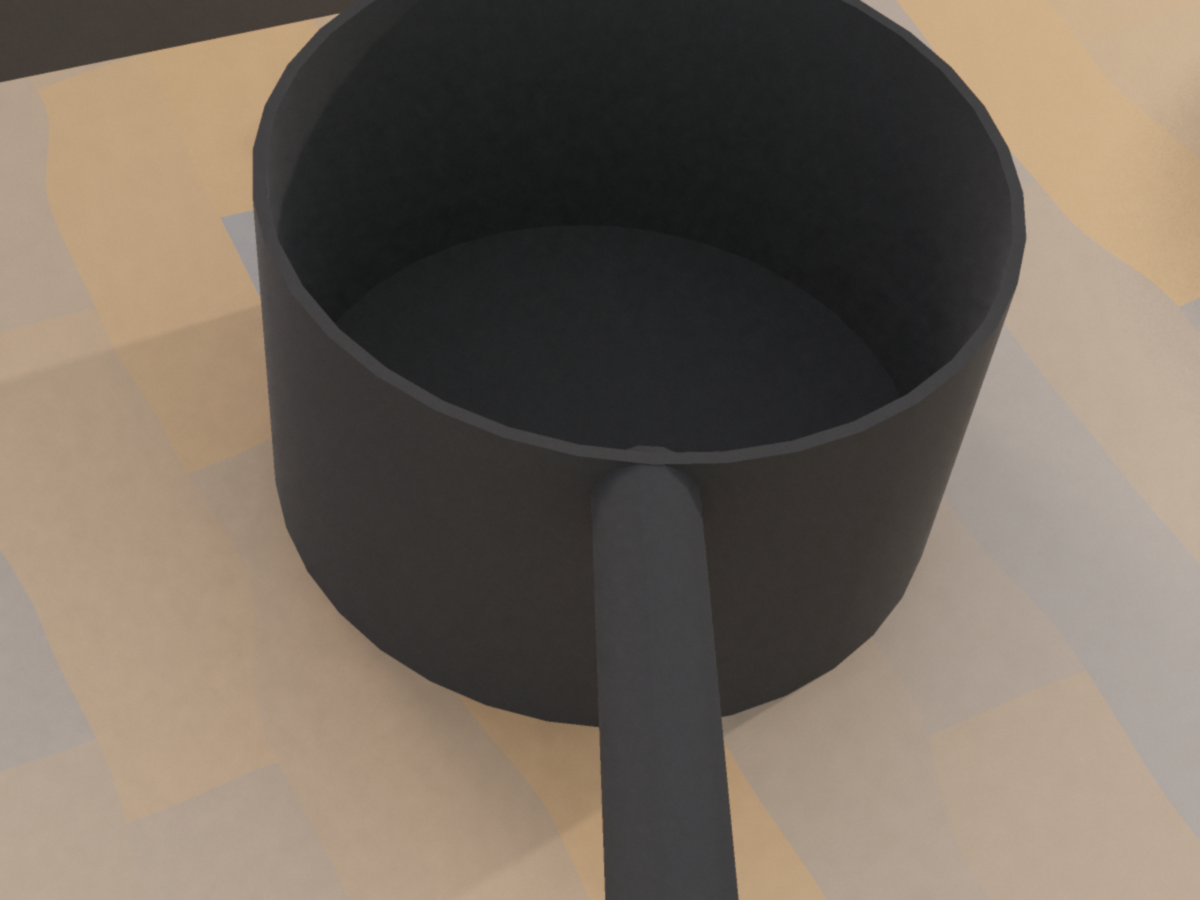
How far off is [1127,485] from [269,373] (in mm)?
220

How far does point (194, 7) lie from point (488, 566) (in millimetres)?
586

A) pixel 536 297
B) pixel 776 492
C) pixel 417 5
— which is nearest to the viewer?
pixel 776 492

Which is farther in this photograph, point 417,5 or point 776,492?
point 417,5

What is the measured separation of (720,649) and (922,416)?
0.071 meters

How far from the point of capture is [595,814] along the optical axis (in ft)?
1.631

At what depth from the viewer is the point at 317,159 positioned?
0.536 m

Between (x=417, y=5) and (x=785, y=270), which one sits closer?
(x=417, y=5)

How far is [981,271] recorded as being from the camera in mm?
521

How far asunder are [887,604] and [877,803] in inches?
1.98

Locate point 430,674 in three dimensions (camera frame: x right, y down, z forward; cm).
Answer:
(-3.9, 5.1, 51.5)

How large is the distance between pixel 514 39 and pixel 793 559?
0.165m

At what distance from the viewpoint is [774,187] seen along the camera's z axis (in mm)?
591

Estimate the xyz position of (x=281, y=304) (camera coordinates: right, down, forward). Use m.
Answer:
(-0.067, -0.031, 0.473)

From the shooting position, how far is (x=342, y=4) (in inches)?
40.48

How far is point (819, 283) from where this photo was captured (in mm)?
600

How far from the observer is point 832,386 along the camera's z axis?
58.3cm

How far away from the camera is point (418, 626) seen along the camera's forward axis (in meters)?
0.504

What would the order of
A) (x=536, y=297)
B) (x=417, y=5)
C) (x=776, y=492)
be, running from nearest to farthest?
1. (x=776, y=492)
2. (x=417, y=5)
3. (x=536, y=297)

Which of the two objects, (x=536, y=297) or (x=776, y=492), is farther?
(x=536, y=297)

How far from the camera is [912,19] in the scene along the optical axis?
27.33 inches

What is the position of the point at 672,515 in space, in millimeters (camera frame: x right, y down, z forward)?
(14, 12, 429)
